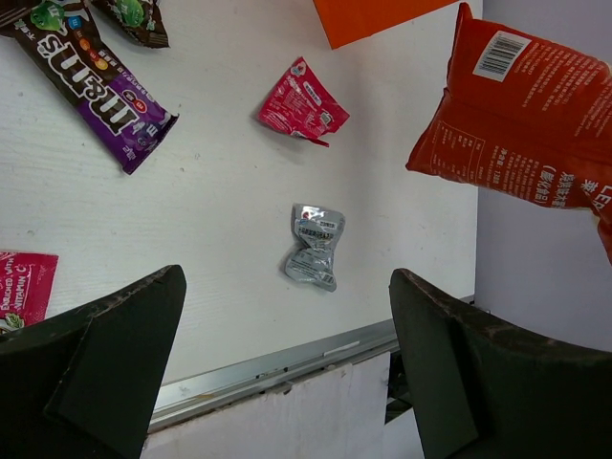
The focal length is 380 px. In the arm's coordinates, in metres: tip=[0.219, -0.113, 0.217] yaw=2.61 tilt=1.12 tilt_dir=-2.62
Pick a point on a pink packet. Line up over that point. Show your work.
Pink packet: pixel (26, 273)
Spot straight below the gripper: (109, 255)
Gap right in the image ≈ -0.054 m
Gap up in the image ≈ -0.010 m
Image right, in the arm's axes = (cos(yaw), sin(yaw)) = (cos(2.61), sin(2.61)) = (-0.862, 0.507)
Image up, in the arm's axes = (-sin(yaw), cos(yaw)) = (-0.507, -0.862)
Move = gap right · image right + gap up · image up = -0.054 · (-0.862, 0.507) + (-0.010) · (-0.507, -0.862) = (0.052, -0.019) m
Goal = tip + move = (0.219, -0.113) + (0.052, -0.019) = (0.271, -0.132) m
Length of the move = √(0.052² + (-0.019)²) = 0.055 m
Lined up before moving (within 0.02 m)? 0.055 ≥ 0.02, so no
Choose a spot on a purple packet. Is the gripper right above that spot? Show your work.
Purple packet: pixel (58, 35)
Spot straight below the gripper: (109, 255)
Gap right in the image ≈ -0.041 m
Gap up in the image ≈ 0.147 m
Image right, in the arm's axes = (cos(yaw), sin(yaw)) = (cos(2.61), sin(2.61)) = (-0.862, 0.507)
Image up, in the arm's axes = (-sin(yaw), cos(yaw)) = (-0.507, -0.862)
Move = gap right · image right + gap up · image up = -0.041 · (-0.862, 0.507) + 0.147 · (-0.507, -0.862) = (-0.039, -0.148) m
Goal = tip + move = (0.219, -0.113) + (-0.039, -0.148) = (0.180, -0.261) m
Length of the move = √((-0.039)² + (-0.148)²) = 0.153 m
Lined up (within 0.02 m)? 0.153 ≥ 0.02, so no
